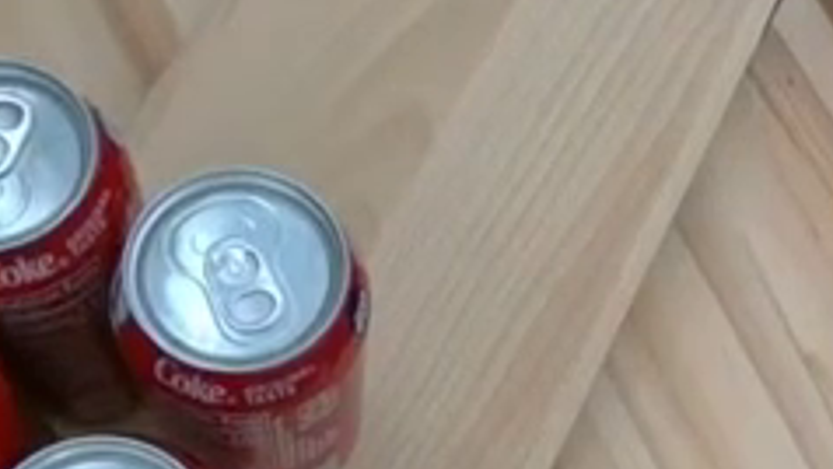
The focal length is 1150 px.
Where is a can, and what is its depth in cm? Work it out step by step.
Position in the image: (239, 309)
Edges: (145, 390), (365, 281)
Apparent size = √((365 - 145)² + (390 - 281)²) = 246 px
True size ≈ 6.0 cm
Distance from the camera = focal length · true size / apparent size = 1150 · 6.0 / 246 = 28.0 cm
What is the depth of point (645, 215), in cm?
43.0
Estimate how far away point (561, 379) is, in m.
0.408
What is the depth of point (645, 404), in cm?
45.4
